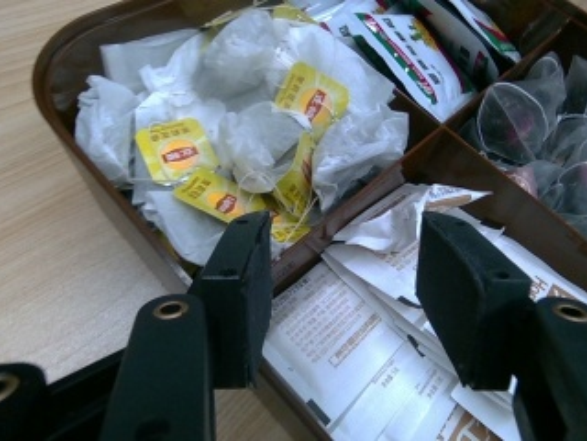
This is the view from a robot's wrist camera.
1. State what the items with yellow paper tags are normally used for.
They are normally steeped in hot water to make tea.
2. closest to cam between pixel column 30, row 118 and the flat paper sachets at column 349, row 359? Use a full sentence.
Between the flat paper sachets at column 349, row 359 and pixel column 30, row 118, the nearer to the camera turns out to be the flat paper sachets at column 349, row 359.
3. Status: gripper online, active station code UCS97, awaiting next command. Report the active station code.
UCS97
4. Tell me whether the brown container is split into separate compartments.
Yes, it is
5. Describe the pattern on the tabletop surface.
Light wood grain
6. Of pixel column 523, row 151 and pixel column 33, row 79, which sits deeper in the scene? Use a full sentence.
When pixel column 523, row 151 and pixel column 33, row 79 are compared by camera distance, the farther is pixel column 523, row 151.
